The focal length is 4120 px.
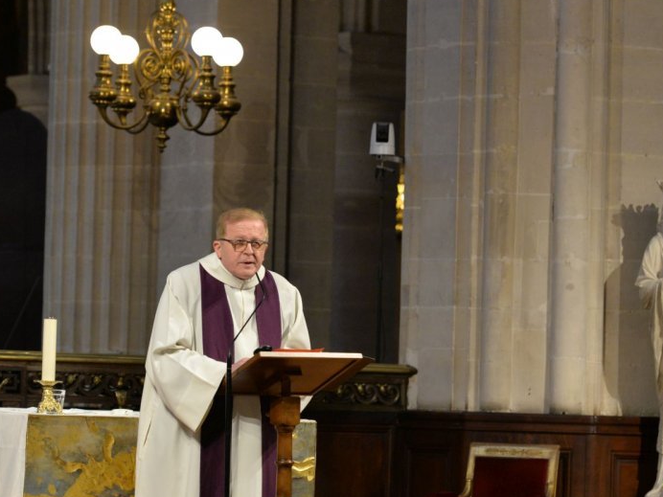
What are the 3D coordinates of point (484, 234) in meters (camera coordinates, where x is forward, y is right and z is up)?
(22.85, 0.85, 0.08)

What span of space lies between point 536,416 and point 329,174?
7928 mm

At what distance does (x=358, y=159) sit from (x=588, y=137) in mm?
14493

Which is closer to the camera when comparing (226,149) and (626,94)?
(626,94)

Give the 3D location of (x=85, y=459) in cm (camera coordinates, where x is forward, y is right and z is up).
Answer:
(1858, -110, -95)

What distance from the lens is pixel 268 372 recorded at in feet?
49.7

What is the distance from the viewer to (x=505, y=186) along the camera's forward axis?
74.4 ft

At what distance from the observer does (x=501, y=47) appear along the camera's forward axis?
74.7 ft

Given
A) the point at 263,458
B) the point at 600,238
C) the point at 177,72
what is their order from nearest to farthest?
the point at 263,458 < the point at 600,238 < the point at 177,72

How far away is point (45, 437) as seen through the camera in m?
18.5

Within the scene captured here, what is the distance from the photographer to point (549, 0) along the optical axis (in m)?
22.8

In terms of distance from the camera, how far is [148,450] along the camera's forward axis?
53.9 ft

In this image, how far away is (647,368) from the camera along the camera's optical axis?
74.1ft

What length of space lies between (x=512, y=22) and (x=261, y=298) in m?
6.64

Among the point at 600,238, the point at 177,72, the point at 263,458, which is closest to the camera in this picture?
the point at 263,458

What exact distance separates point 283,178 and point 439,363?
21.8 feet

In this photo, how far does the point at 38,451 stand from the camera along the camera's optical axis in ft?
60.7

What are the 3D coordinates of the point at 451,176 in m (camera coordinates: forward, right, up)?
(22.94, 0.67, 0.40)

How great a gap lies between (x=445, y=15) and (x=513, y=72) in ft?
2.28

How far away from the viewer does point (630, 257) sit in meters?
22.5

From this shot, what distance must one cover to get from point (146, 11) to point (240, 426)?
14.8 meters

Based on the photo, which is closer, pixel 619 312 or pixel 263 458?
pixel 263 458
